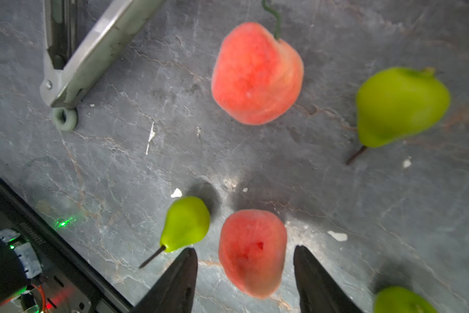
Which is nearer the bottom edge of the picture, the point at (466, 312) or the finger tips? the point at (466, 312)
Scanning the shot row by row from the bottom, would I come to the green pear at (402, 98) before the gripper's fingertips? no
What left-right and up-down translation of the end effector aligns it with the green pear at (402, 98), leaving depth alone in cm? right by 6.2 cm and up by 7.6 cm
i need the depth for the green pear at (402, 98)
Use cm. 6.8 cm
